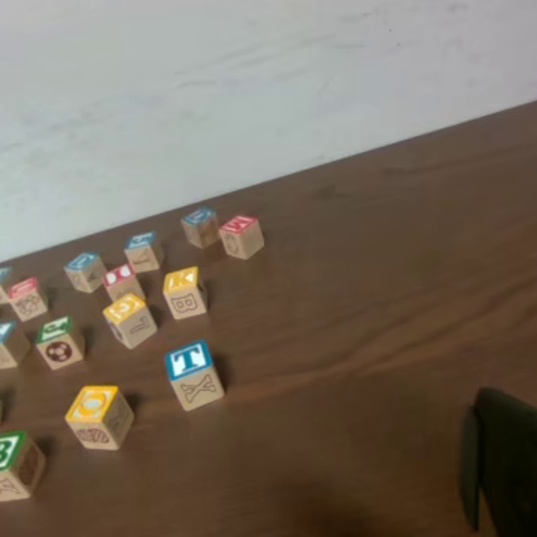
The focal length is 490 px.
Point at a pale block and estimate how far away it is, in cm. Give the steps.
Pixel: (12, 457)
Endpoints: (7, 500), (18, 432)
Apparent size = √((18 - 7)² + (500 - 432)²) = 69 px
Actual size ≈ 4.2 cm
Distance = focal length · actual size / apparent size = 490 · 4.2 / 69 = 29.8 cm
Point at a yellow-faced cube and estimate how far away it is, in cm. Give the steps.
Pixel: (99, 415)
Endpoints: (66, 418), (133, 418)
Apparent size = 133 - 66 = 67 px
Actual size ≈ 4.5 cm
Distance = focal length · actual size / apparent size = 490 · 4.5 / 67 = 32.9 cm
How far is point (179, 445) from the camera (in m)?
0.309
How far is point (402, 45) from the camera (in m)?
0.534
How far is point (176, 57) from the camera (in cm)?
53.5
